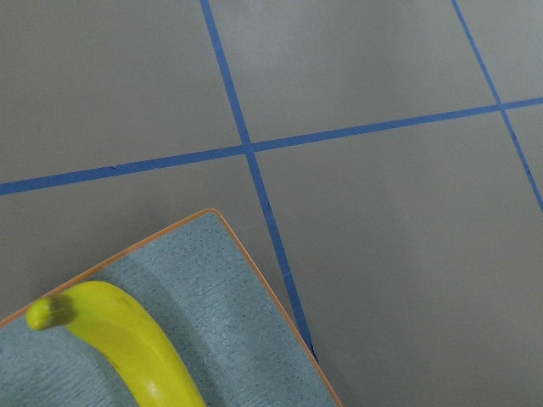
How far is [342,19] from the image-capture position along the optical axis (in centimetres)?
51.1

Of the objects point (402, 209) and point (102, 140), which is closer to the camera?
point (102, 140)

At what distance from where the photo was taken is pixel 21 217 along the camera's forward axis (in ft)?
1.081

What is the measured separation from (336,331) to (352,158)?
194 millimetres

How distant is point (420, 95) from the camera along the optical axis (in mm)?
525

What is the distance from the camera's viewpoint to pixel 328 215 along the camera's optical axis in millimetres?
431

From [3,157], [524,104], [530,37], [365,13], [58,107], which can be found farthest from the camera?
[530,37]

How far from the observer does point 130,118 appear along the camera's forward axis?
38.3 cm

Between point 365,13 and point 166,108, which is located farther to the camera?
point 365,13

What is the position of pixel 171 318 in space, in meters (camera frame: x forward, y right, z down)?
(0.306, -0.077, 0.088)

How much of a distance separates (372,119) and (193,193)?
24.4 centimetres

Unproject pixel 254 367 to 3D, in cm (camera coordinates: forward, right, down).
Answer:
(32.0, -1.3, 13.2)

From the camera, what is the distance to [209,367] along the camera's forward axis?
30.8 cm

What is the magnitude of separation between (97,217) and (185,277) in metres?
0.103

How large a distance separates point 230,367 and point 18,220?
0.214 meters

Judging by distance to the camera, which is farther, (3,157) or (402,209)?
(402,209)

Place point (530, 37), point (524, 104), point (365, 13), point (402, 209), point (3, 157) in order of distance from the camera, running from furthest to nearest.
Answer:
1. point (530, 37)
2. point (524, 104)
3. point (365, 13)
4. point (402, 209)
5. point (3, 157)

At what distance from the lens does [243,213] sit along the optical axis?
0.398 meters

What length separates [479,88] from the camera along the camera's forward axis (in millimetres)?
569

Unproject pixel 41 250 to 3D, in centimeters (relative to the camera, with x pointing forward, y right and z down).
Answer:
(32.8, -19.2, 3.8)

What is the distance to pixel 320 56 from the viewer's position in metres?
0.483

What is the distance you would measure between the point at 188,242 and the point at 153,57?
0.213 meters

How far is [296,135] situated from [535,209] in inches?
14.35
